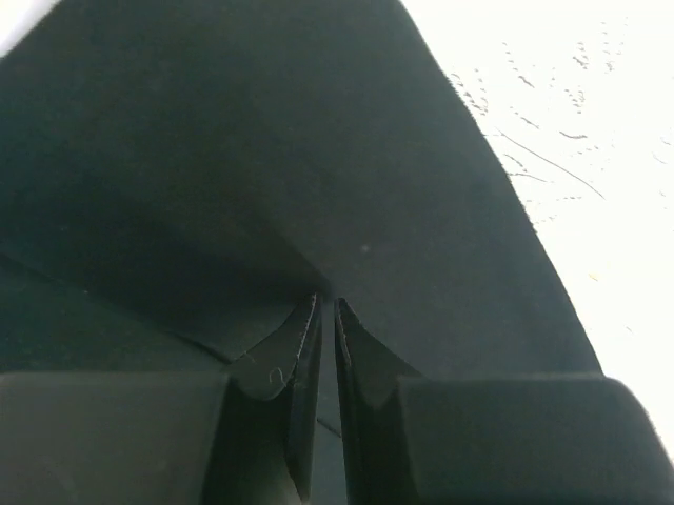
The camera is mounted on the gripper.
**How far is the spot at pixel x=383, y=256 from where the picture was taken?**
15.8 centimeters

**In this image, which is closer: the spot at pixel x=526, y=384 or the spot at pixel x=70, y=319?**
The spot at pixel x=526, y=384

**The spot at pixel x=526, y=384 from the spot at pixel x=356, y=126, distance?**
10.6 centimeters

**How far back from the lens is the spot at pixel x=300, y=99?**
11.5 centimeters

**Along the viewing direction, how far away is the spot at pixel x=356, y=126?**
12.7 centimeters

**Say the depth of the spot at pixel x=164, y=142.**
10.6 centimeters

